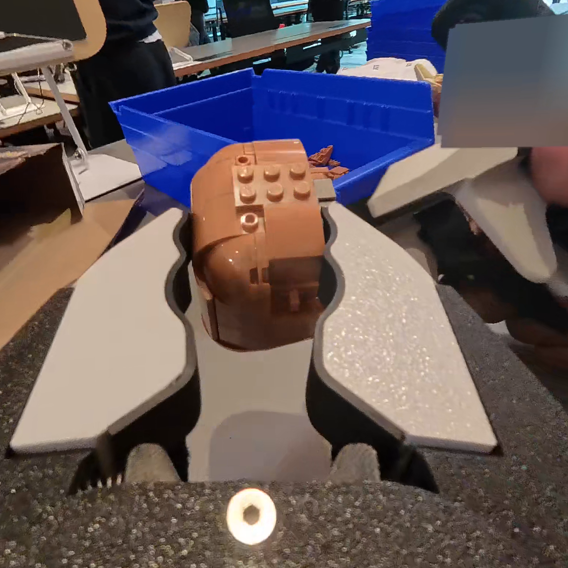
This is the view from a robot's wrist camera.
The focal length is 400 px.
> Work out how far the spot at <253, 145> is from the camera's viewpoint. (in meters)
0.128 meters.
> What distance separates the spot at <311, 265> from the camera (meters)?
0.115 meters.
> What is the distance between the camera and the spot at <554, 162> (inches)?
5.8 inches, roughly.
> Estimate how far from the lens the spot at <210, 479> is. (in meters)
I'd estimate 0.200 meters.
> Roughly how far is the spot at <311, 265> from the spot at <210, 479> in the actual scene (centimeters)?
Best guess: 13.5 centimeters.
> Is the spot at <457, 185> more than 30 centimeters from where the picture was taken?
No
